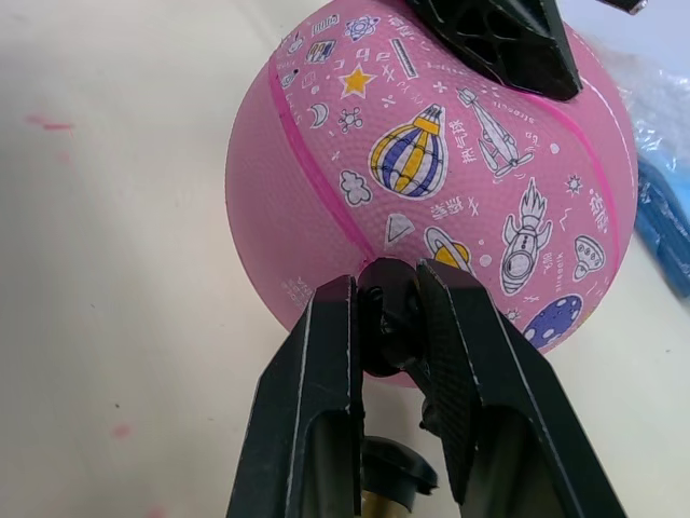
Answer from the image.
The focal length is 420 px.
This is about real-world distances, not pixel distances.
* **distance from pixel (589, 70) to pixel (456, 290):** 10.2 centimeters
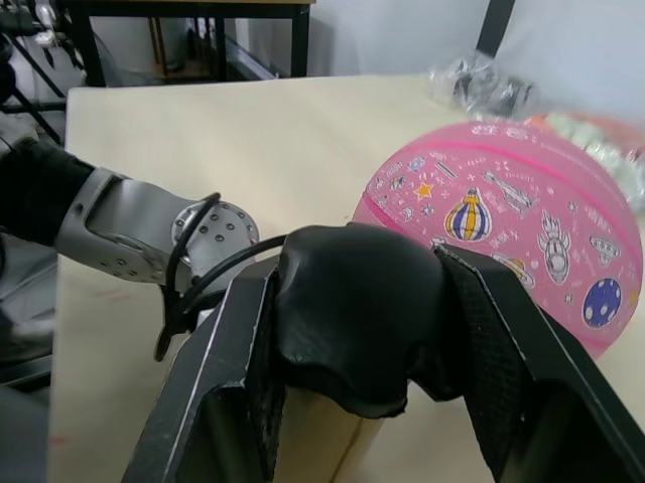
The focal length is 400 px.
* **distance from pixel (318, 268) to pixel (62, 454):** 25.1 centimeters
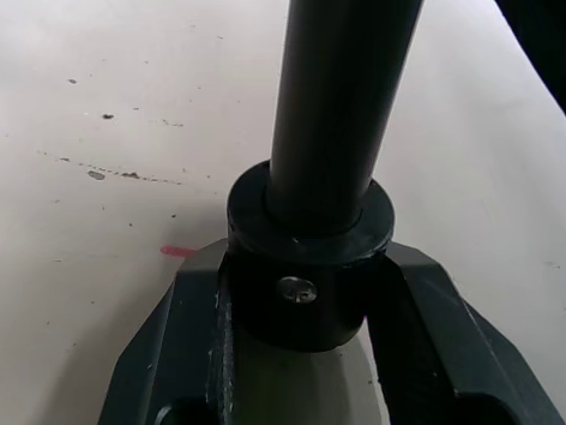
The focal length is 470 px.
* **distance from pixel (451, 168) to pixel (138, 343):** 12.5 centimeters
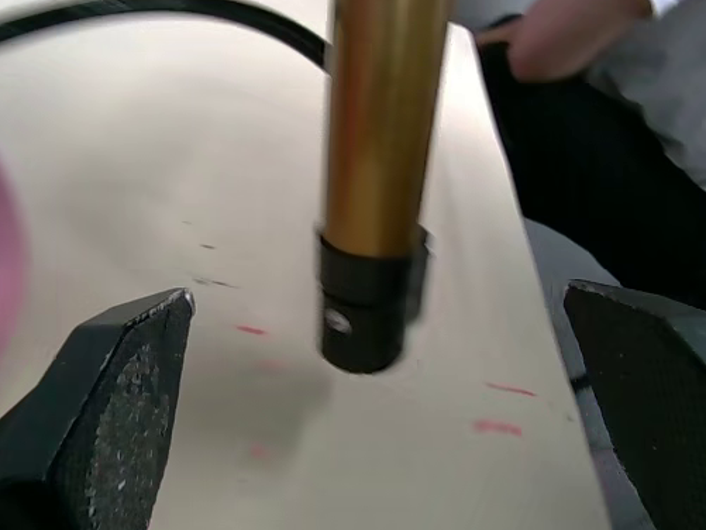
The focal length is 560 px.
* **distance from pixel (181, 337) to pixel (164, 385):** 1.1 centimeters
